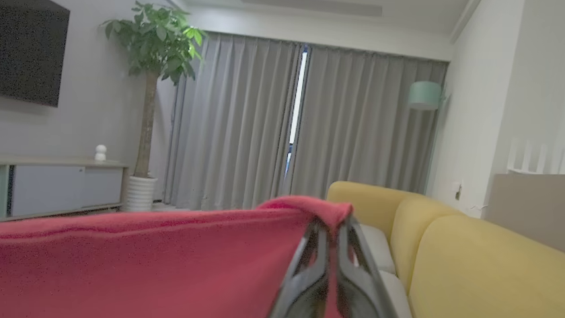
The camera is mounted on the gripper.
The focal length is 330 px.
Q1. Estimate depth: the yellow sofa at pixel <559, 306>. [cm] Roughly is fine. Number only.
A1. 39

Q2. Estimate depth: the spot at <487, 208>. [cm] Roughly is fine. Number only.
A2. 145

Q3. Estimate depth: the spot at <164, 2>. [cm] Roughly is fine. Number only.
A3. 375

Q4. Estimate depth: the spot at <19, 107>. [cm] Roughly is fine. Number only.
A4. 248

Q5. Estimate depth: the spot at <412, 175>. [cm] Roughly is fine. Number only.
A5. 340

